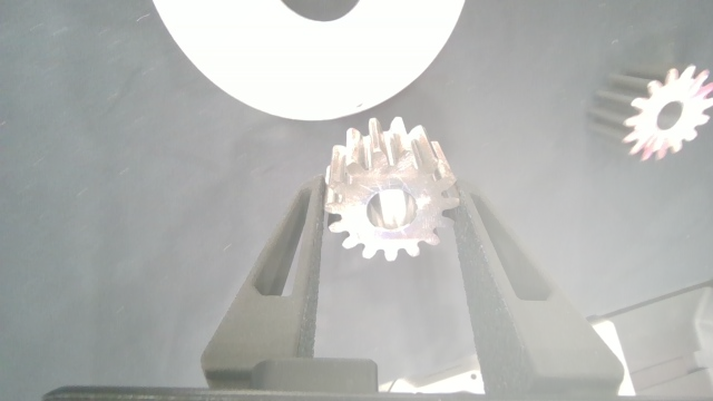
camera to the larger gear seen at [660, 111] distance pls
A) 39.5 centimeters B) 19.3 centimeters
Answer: B
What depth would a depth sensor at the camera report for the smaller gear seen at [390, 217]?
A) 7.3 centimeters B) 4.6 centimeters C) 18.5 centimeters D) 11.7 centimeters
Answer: D
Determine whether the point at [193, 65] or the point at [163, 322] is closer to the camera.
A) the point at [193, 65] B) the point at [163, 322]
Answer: A
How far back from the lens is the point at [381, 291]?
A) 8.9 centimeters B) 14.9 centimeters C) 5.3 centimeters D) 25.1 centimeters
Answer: D
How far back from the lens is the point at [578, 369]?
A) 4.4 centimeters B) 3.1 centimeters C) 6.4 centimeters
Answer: C
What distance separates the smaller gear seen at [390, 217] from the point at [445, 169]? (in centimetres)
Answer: 2.3 centimeters
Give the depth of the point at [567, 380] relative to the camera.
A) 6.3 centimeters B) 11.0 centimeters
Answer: A
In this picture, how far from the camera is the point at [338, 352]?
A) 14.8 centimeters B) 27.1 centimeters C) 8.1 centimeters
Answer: B
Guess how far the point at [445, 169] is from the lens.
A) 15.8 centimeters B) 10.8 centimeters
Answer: B
